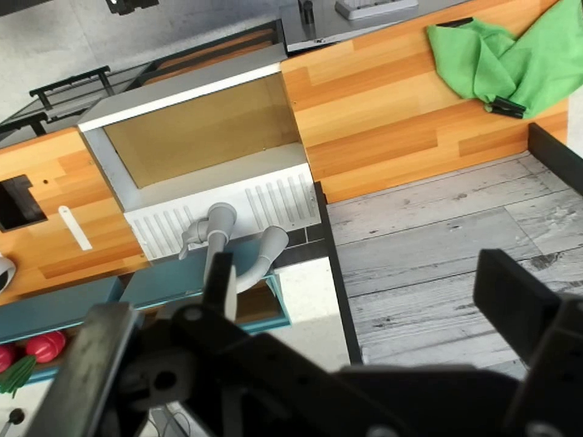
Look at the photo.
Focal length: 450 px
the green cloth near (x=537, y=64) camera distance (millimeters): 647
more remote of the surface at (x=319, y=70) and the surface at (x=126, y=371): surface at (x=319, y=70)
the surface at (x=192, y=233) compared to the surface at (x=265, y=72), nearer: surface at (x=265, y=72)
est. distance the green cloth near (x=537, y=64) to the surface at (x=265, y=72) (millimeters): 394
